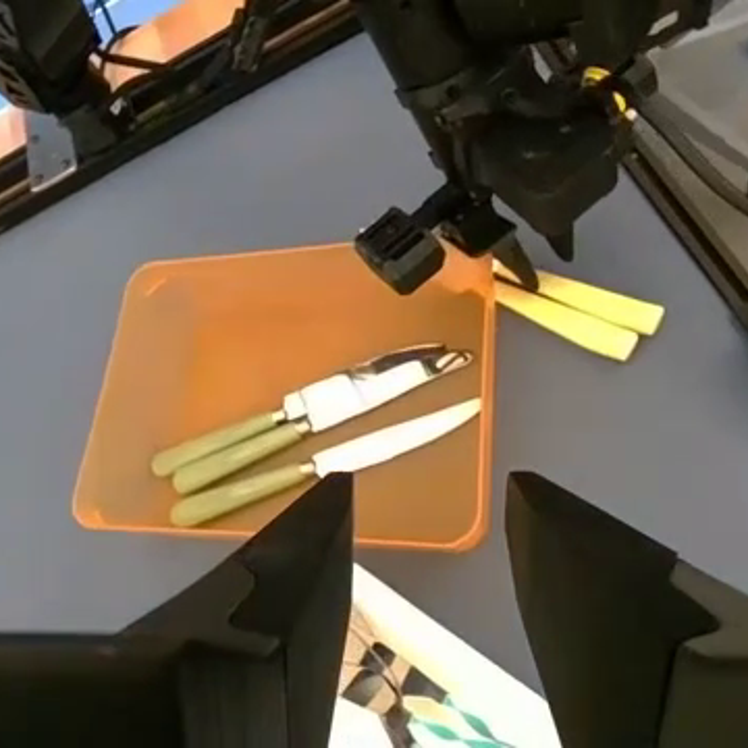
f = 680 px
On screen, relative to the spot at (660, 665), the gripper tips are higher.
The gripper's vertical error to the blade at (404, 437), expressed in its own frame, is 126 millimetres down.
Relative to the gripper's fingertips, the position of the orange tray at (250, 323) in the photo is higher.
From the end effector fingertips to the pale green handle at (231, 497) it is 355 millimetres.
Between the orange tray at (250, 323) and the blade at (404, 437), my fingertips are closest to the blade.
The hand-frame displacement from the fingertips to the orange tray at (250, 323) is 98 millimetres to the left, 76 millimetres down and 392 millimetres forward.
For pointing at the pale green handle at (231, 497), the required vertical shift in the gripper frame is down.
